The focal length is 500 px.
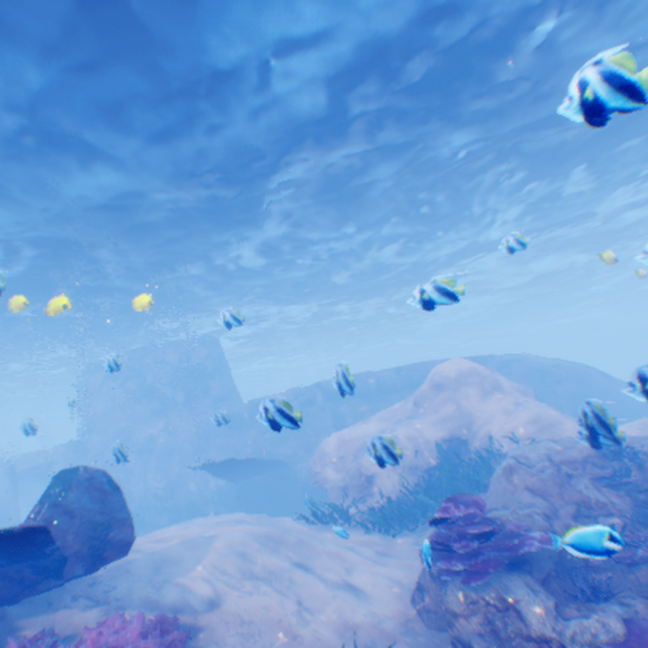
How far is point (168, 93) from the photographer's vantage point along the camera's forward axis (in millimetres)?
11952

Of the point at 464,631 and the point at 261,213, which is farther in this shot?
the point at 261,213

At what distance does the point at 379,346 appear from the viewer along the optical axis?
59.0 metres

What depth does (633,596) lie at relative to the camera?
306 inches

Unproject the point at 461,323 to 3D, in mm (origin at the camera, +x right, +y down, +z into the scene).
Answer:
(13773, 187, 53902)

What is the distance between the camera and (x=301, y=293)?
1220 inches

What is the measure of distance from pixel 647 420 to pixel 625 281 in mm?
40465

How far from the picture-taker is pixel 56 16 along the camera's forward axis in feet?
30.4

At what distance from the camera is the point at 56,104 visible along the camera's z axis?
37.1 feet

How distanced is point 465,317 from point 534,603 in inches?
1764

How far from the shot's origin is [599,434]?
25.6ft

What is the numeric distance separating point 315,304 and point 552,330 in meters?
53.5

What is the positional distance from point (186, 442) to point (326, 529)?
13.4 m

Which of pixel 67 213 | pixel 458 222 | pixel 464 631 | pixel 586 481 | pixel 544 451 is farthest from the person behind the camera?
pixel 458 222

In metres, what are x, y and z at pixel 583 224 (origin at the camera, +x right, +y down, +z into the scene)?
(13.60, -5.17, 29.22)

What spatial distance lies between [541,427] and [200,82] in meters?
12.8

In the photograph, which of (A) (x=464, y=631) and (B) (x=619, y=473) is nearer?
(A) (x=464, y=631)

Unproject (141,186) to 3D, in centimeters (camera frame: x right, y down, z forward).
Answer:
(-583, -430, 1545)

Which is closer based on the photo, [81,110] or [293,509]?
[81,110]

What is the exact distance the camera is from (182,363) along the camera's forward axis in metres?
28.0

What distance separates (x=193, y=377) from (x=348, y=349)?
3098 cm

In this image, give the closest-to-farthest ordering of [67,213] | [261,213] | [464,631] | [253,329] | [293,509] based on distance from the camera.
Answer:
1. [464,631]
2. [67,213]
3. [261,213]
4. [293,509]
5. [253,329]

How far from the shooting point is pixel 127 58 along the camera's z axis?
1065 cm
